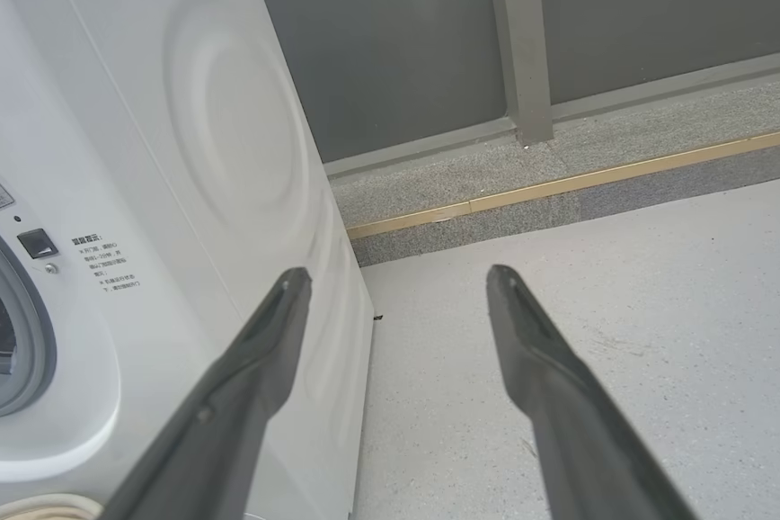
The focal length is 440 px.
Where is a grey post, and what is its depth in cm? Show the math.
Pixel: (515, 29)
Edge pixels: (496, 19), (542, 14)
Span in pixels = √((542 − 496)² + (19 − 14)²) = 46 px
True span ≈ 9.9 cm
Depth = focal length × true span ÷ span in pixels = 440 × 9.9 ÷ 46 = 94.7 cm
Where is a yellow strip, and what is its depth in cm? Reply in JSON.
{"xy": [543, 191], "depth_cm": 98.8}
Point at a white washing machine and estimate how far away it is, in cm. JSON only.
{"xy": [80, 200], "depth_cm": 29.0}
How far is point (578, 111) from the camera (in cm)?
117.2
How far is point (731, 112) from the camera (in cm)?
102.1
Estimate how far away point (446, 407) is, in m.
0.677
